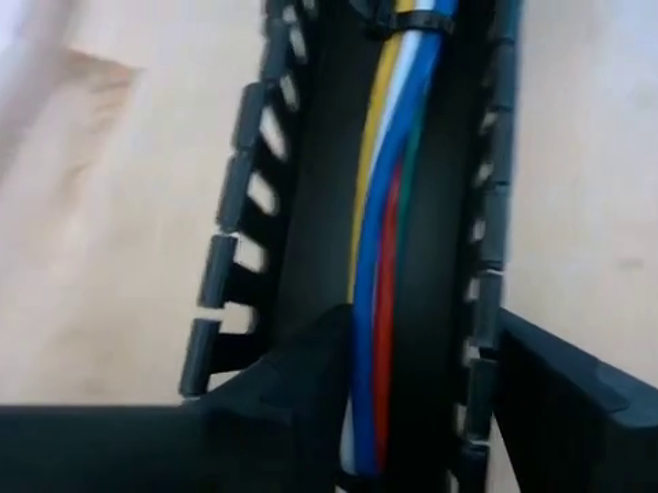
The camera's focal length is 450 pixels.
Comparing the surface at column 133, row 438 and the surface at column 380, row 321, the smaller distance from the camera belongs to the surface at column 133, row 438.
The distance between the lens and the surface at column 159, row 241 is 12.3 cm.
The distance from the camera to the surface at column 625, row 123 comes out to 12.1 cm.
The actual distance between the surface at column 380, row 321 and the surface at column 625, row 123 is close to 9.4 cm.
